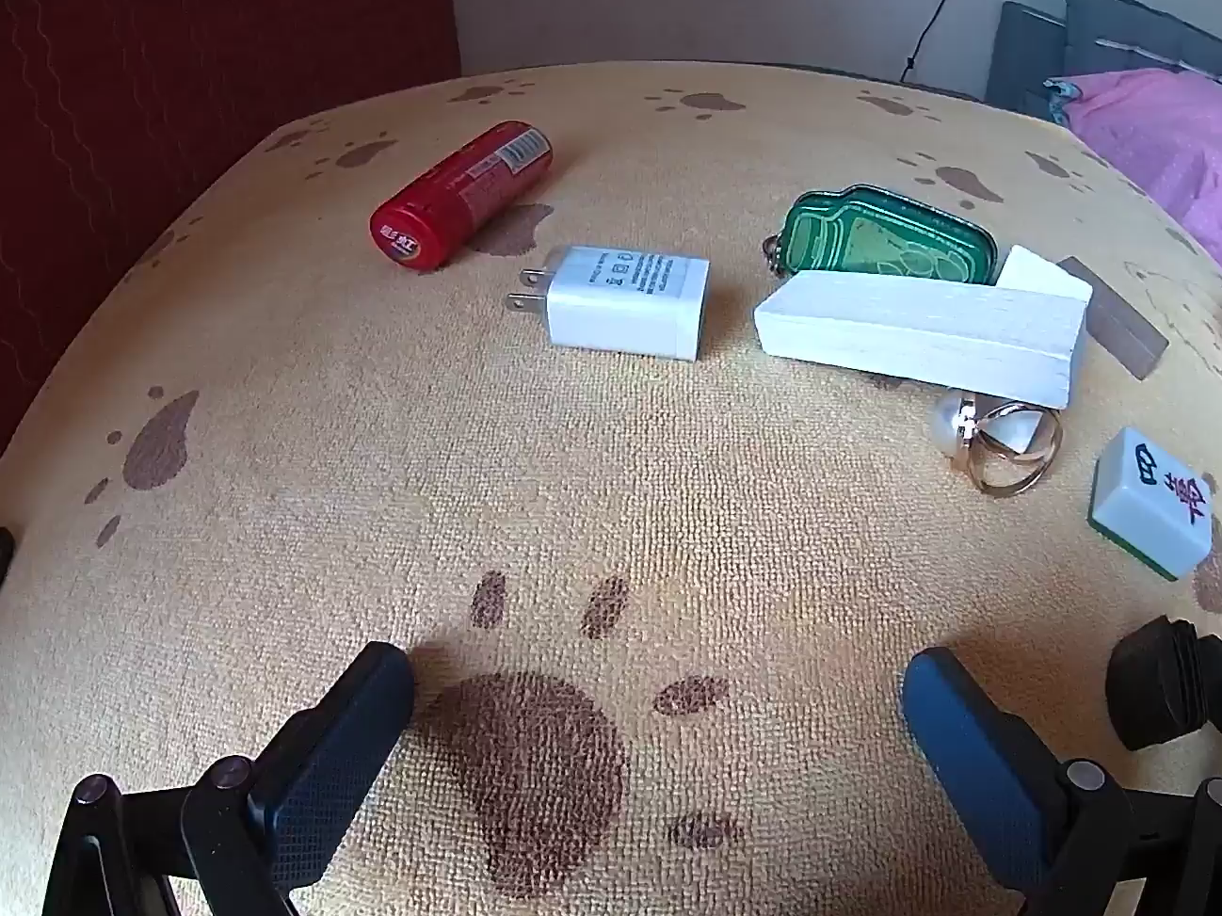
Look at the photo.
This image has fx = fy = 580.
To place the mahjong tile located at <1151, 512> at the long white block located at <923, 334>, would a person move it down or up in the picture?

up

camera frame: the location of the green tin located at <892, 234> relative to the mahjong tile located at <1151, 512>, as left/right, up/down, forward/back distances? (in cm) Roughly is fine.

7 left, 8 up, 3 forward

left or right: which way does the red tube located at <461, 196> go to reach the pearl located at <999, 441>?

right

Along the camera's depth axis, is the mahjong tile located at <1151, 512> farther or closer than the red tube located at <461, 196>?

closer

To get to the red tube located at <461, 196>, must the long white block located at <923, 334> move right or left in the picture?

left

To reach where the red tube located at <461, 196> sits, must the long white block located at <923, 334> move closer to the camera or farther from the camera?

farther

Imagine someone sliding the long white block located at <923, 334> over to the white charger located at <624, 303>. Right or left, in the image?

left

